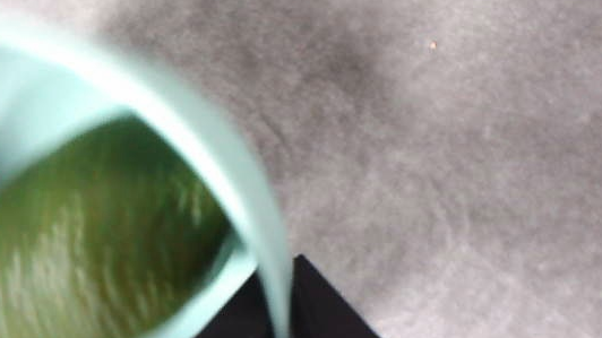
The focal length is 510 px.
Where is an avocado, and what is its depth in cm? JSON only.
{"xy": [94, 245], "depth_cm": 9.9}
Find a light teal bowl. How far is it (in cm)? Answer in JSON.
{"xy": [8, 87], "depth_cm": 13.0}
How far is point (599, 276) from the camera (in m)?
0.131
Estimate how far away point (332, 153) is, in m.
0.144
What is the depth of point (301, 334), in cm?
9.7
